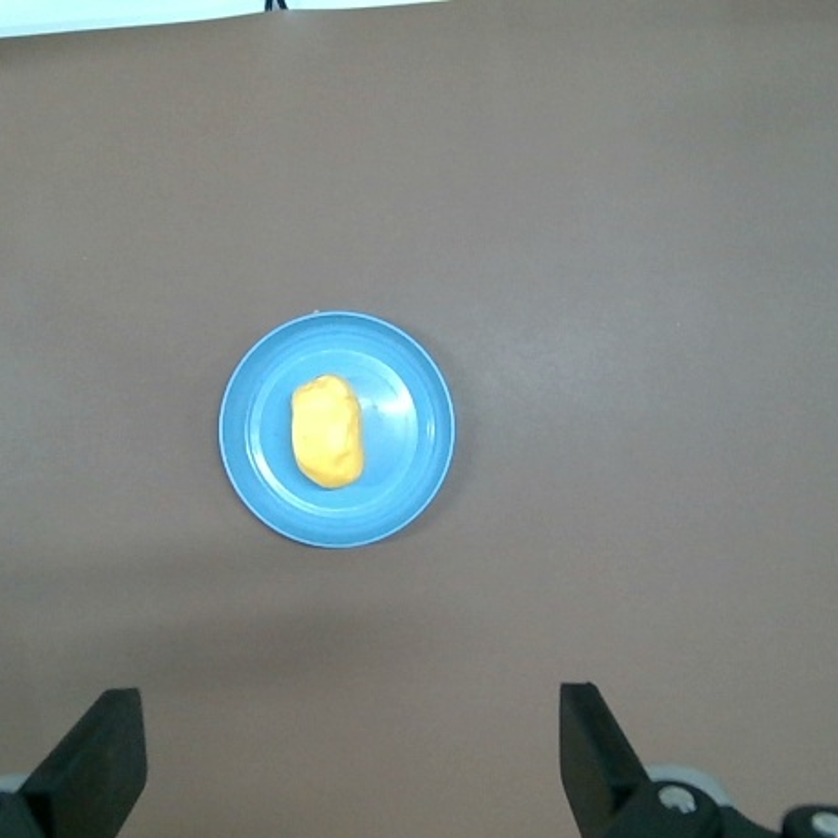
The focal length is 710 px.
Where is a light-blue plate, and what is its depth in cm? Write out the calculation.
Position in the image: (408, 415)
Edge pixels: (219, 429), (453, 429)
Size in the image = 453 - 219 = 234 px
True size ≈ 19.7 cm
Depth = focal length * true size / size in the image = 710 * 19.7 / 234 = 59.8 cm
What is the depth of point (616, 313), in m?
0.609
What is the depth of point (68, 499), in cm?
61.6
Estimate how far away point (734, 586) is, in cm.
60.7
